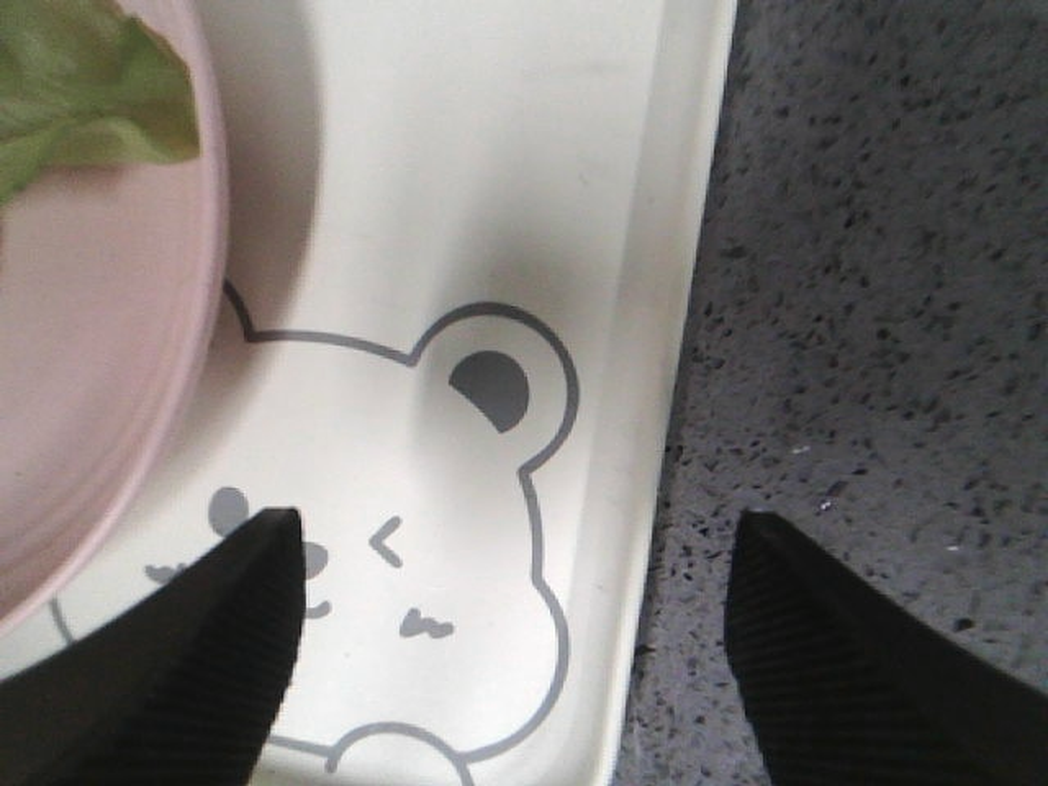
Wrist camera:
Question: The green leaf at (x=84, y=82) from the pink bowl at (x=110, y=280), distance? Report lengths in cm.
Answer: 3.9 centimeters

